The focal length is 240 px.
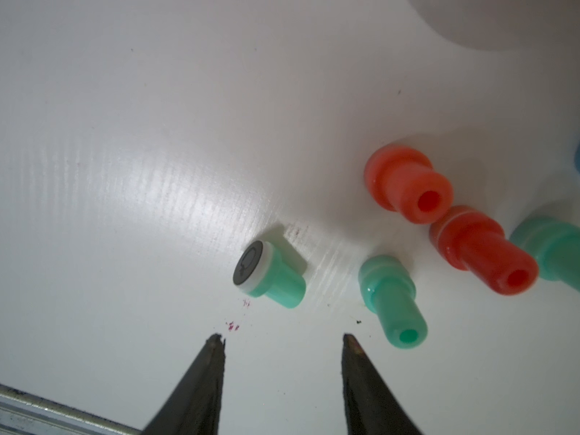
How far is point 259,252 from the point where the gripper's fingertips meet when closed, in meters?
0.042

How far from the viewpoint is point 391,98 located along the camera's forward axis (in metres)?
0.107

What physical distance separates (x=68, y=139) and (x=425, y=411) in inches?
10.81

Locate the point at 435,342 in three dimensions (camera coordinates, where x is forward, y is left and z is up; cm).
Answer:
(15.9, -9.3, -7.4)

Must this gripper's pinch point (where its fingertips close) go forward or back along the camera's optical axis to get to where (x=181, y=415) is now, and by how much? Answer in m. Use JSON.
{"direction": "back", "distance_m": 0.035}

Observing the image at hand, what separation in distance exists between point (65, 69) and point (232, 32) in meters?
0.075

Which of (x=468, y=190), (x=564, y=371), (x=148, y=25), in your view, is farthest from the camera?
(x=564, y=371)

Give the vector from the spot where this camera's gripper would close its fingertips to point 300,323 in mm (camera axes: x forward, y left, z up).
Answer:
(59, -9, -13)

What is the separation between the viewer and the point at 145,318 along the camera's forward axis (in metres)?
0.154

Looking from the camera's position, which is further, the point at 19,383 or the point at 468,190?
the point at 19,383

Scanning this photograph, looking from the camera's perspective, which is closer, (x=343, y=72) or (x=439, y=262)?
(x=343, y=72)

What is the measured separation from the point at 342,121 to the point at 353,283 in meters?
0.083

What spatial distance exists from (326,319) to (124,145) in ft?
0.468

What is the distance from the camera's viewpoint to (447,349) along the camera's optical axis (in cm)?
16.1

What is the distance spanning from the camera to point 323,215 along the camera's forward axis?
0.127m

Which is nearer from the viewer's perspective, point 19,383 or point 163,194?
point 163,194

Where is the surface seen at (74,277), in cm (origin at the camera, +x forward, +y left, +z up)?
(14.3, 13.0, -3.4)

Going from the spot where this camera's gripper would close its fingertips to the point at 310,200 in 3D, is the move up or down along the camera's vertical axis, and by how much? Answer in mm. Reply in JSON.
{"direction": "up", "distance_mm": 57}

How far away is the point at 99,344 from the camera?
163 mm

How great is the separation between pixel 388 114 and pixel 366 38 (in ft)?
0.098

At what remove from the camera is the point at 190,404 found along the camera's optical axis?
6.4 centimetres

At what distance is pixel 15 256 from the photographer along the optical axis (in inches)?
5.42

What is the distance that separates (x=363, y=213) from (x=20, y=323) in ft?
0.752

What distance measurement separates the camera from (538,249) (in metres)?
0.117

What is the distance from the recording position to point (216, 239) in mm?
133

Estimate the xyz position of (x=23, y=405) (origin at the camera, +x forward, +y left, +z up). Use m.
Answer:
(0.185, 0.207, -0.136)

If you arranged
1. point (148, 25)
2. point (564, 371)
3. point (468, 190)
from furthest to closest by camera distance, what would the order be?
1. point (564, 371)
2. point (468, 190)
3. point (148, 25)
